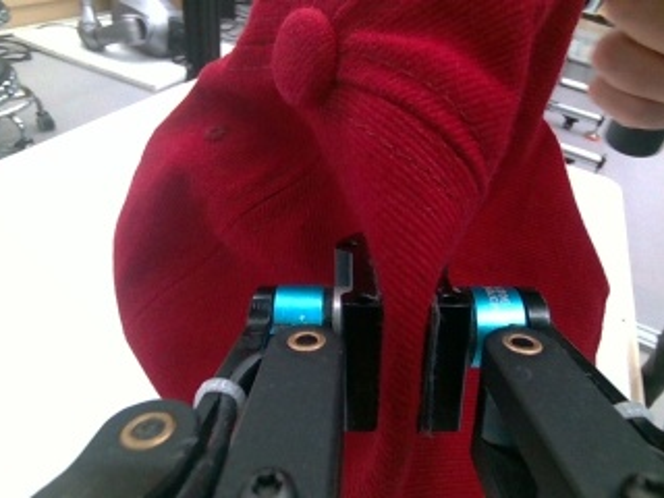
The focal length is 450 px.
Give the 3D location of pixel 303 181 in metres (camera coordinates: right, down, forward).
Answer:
(-0.007, -0.018, 0.120)

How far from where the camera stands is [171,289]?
0.471ft

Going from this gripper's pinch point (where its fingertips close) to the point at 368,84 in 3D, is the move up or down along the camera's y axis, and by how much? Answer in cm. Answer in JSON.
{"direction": "up", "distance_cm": 4.6}

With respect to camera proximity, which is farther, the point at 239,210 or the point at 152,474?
the point at 239,210

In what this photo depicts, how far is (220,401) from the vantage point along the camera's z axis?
0.216 feet

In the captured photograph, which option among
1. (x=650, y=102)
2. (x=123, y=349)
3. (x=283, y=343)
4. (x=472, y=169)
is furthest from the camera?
(x=123, y=349)

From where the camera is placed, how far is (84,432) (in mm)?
238

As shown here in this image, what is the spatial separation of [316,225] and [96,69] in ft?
7.83

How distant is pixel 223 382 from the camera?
6.9 centimetres

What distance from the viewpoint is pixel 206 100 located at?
0.438ft

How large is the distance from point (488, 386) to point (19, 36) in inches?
113.63

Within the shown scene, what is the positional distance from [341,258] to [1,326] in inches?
10.90

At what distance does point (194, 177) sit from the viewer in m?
0.13

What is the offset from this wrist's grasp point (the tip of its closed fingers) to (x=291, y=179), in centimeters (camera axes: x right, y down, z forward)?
(-2.4, -2.6, 0.9)

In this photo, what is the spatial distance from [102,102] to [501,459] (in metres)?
2.13

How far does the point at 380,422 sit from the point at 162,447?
0.05 meters

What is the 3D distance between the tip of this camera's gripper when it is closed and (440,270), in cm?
2.8

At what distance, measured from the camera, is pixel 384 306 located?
86 millimetres

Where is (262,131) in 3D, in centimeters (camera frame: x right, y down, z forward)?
(-2.1, -3.5, 13.5)

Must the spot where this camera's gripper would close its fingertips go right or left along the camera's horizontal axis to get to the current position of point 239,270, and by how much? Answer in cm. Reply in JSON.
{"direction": "left", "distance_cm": 4.0}

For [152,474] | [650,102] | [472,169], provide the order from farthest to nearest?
[650,102]
[472,169]
[152,474]

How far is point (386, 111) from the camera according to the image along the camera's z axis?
10.4 centimetres

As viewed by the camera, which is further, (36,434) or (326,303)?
(36,434)

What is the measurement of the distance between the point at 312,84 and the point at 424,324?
64 millimetres

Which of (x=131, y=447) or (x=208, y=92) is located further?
(x=208, y=92)

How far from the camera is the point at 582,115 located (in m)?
2.34

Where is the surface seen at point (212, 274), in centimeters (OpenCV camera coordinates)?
(-3.6, 0.8, 13.7)
